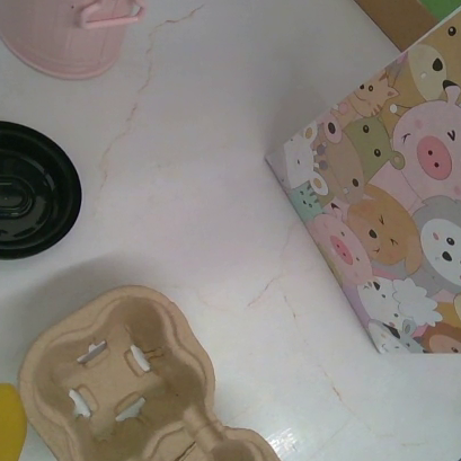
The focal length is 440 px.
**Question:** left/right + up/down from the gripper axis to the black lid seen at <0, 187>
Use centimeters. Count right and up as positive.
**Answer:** -15.7, -2.1

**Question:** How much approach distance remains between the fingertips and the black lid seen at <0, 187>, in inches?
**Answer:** 7.9

